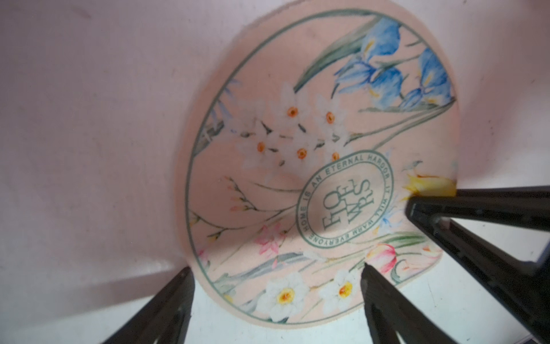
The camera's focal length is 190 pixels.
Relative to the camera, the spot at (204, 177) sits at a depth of 3.3 in.
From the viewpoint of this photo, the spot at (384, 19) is 3.3 in away.
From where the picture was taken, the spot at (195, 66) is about 2.8 in away.
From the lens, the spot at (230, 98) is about 3.0 in away.
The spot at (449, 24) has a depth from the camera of 3.8 in.
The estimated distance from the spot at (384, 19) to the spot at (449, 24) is 1.7 in.
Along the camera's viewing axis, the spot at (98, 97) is 2.6 in out.
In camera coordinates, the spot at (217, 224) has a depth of 3.6 in.
